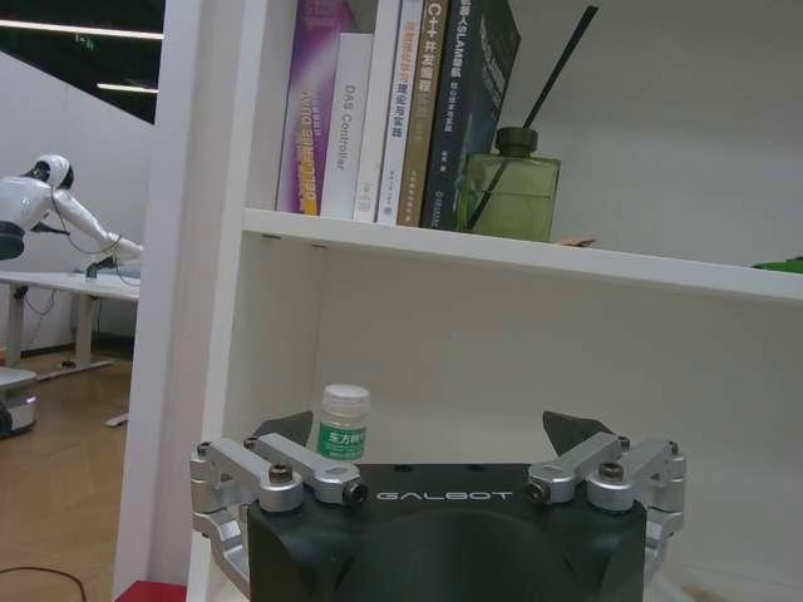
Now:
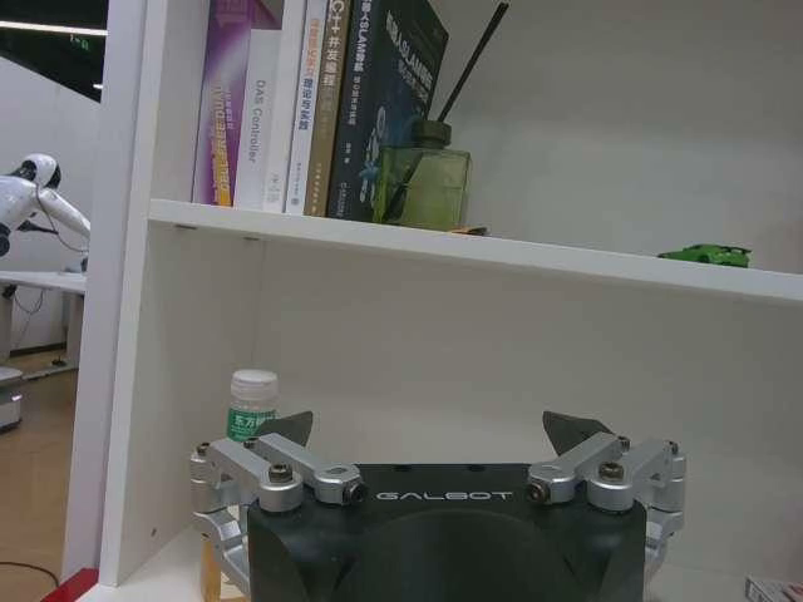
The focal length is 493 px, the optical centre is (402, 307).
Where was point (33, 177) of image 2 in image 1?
[46, 178]
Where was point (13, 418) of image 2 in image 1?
[28, 420]
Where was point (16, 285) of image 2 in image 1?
[28, 286]
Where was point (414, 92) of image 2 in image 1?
[490, 97]
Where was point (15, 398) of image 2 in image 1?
[30, 400]
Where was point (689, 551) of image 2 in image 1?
[766, 566]
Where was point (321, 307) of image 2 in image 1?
[386, 316]
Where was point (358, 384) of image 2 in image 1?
[423, 394]
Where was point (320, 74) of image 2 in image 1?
[415, 80]
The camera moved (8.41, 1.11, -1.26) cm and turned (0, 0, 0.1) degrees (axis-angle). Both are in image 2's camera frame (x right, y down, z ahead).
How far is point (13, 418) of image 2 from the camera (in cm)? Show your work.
In image 1: (28, 420)
Lens distortion: small
Corrected for the turn = (28, 420) rotated by (0, 0, -0.1) degrees = (28, 421)
Disparity in x = 28 - 13 = 15 px
Pixels from centre = 28 - 402 = -374 px
Depth = (focal length * move right - pixels from centre * move ahead) / disparity = (493 * 8.41 - (-374) * (-1.26)) / 15 = (4146.13 - 471.24) / 15 = 3674.89 / 15 = 245.0 cm
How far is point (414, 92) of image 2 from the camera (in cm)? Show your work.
In image 1: (490, 97)
Lens distortion: small
Corrected for the turn = (490, 97) rotated by (0, 0, -0.1) degrees = (490, 97)
Disparity in x = 490 - 414 = 76 px
Pixels from centre = 490 - 402 = 88 px
Depth = (focal length * move right - pixels from centre * move ahead) / disparity = (493 * 8.41 - 88 * (-1.26)) / 76 = (4146.13 - (-110.88)) / 76 = 4257.01 / 76 = 56.0 cm
